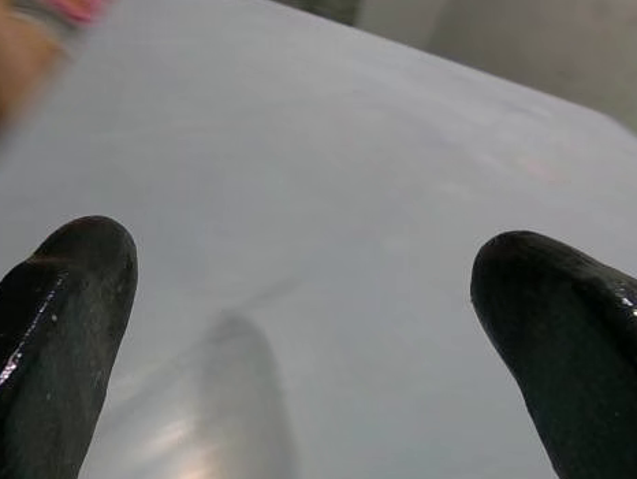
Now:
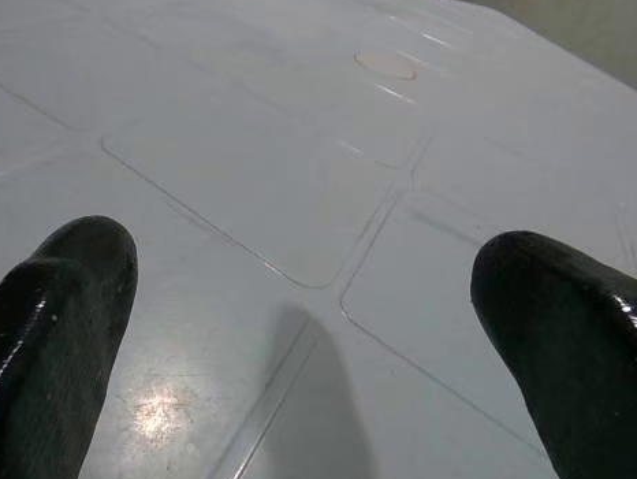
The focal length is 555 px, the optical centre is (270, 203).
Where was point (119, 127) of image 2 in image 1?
[383, 216]
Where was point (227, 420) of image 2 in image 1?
hidden
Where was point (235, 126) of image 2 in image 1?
[459, 223]
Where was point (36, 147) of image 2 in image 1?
[340, 228]
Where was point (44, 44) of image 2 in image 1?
[294, 130]
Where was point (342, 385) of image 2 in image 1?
hidden
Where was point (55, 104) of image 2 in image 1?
[332, 189]
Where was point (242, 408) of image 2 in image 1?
hidden
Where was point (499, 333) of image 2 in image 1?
on the gripper
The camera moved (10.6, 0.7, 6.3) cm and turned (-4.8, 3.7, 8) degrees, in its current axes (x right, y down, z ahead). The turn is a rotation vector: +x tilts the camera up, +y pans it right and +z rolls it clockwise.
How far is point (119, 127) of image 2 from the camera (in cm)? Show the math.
Same point in image 1: (383, 216)
Lens distortion: small
Without the rotation = (383, 216) rotated by (4.8, -3.7, -8) degrees = (344, 156)
Parallax in x = 344 − 119 = 225 px
Pixels from centre = 344 − 270 = 74 px
Depth = (focal length × move right − pixels from centre × move ahead) ÷ parallax = (555 × 10.6 − 74 × 6.3) ÷ 225 = (5883 − 466.2) ÷ 225 = 5416.8 ÷ 225 = 24.1 cm
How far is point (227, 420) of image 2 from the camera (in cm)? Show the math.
Same point in image 1: hidden, so can't triangulate
Estimated depth ≈ 13.1 cm
